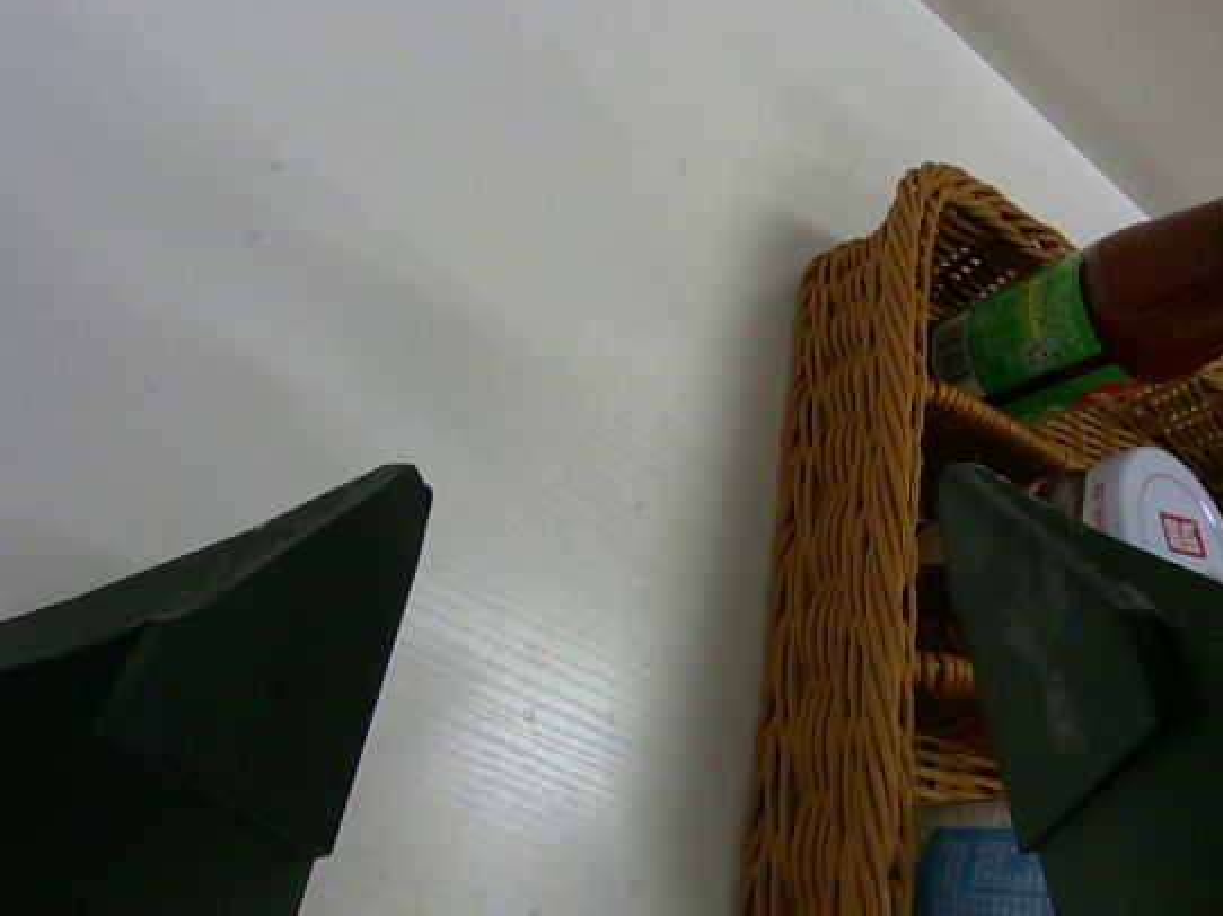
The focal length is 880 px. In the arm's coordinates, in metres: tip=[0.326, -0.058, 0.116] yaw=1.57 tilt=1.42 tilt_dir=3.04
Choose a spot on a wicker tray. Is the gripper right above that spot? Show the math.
Wicker tray: at (874, 729)
Where the gripper would land: (452, 614)
Error right in the image ~ 0.090 m
Error up in the image ~ -0.027 m
Image right, in the arm's axes = (cos(yaw), sin(yaw)) = (cos(1.57), sin(1.57)) = (0.001, 1.000)
Image up, in the arm's axes = (-sin(yaw), cos(yaw)) = (-1.000, 0.001)
Move = error right * image right + error up * image up = 0.090 * (0.001, 1.000) + (-0.027) * (-1.000, 0.001) = (0.027, 0.090) m
Target = tip + move = (0.326, -0.058) + (0.027, 0.090) = (0.353, 0.032) m
Distance to move = sqrt(0.027**2 + 0.090**2) = 0.094 m
Lined up (within 0.02 m)? 0.094 >= 0.02, so no
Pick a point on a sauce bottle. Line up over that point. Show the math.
Sauce bottle: at (1151, 305)
Where the gripper would land: (452, 614)
Error right in the image ~ 0.165 m
Error up in the image ~ 0.095 m
Image right, in the arm's axes = (cos(yaw), sin(yaw)) = (cos(1.57), sin(1.57)) = (0.001, 1.000)
Image up, in the arm's axes = (-sin(yaw), cos(yaw)) = (-1.000, 0.001)
Move = error right * image right + error up * image up = 0.165 * (0.001, 1.000) + 0.095 * (-1.000, 0.001) = (-0.095, 0.165) m
Target = tip + move = (0.326, -0.058) + (-0.095, 0.165) = (0.231, 0.107) m
Distance to move = sqrt((-0.095)**2 + 0.165**2) = 0.190 m
Lined up to begin with (within 0.02 m)? 0.190 >= 0.02, so no
